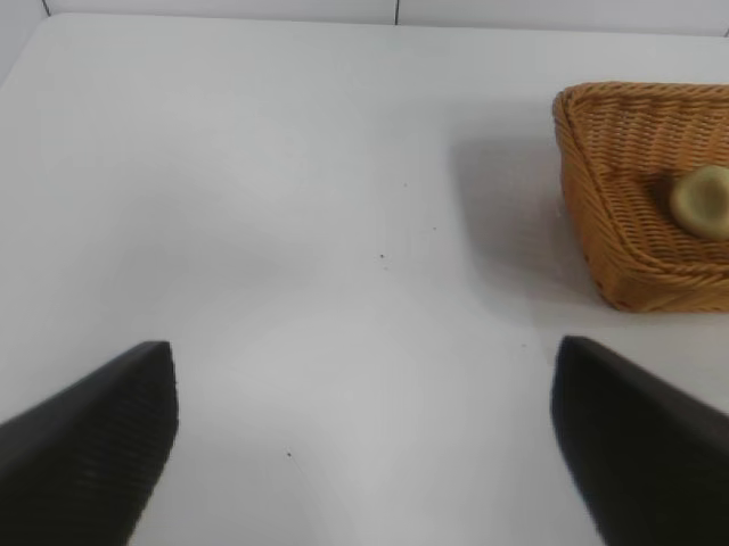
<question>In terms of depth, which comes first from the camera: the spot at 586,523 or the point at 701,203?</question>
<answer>the spot at 586,523</answer>
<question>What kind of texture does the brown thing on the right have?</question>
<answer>A woven, wicker-like texture</answer>
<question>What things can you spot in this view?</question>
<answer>A brown basket, a rounded beige-green item, a white surface, two dark gripper fingers</answer>
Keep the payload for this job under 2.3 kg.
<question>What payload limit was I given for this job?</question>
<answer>2.3 kg</answer>
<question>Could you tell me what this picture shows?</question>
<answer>Two dark gripper fingers reach over a mostly bare white surface, with a brown woven basket holding a rounded beige-green item at the right edge.</answer>
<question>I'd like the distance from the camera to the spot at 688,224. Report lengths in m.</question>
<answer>0.468 metres</answer>
